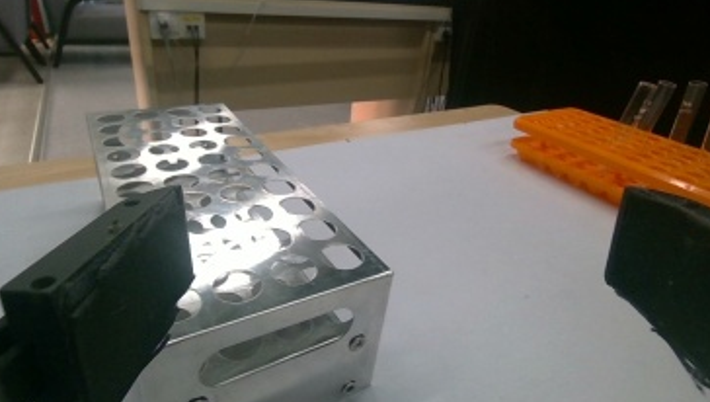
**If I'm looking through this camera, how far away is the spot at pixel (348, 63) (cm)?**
Its depth is about 179.5 centimetres.

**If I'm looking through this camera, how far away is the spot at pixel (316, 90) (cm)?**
Its depth is about 179.1 centimetres.

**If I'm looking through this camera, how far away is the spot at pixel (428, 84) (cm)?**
Its depth is about 199.6 centimetres.

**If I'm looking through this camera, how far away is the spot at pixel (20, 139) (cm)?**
Its depth is about 202.6 centimetres.

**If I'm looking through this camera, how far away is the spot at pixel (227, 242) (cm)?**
Its depth is about 18.4 centimetres.

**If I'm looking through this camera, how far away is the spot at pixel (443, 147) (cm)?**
Its depth is about 51.6 centimetres.

